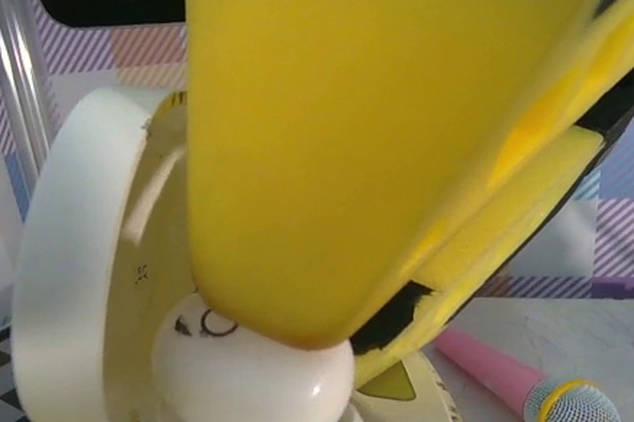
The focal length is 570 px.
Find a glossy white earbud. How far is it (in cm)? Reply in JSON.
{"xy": [248, 387], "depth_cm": 5.7}
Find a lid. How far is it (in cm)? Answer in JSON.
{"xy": [103, 260], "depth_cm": 4.5}
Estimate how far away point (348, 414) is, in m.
0.062
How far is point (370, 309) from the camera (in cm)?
5.0
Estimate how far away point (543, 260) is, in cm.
63.1
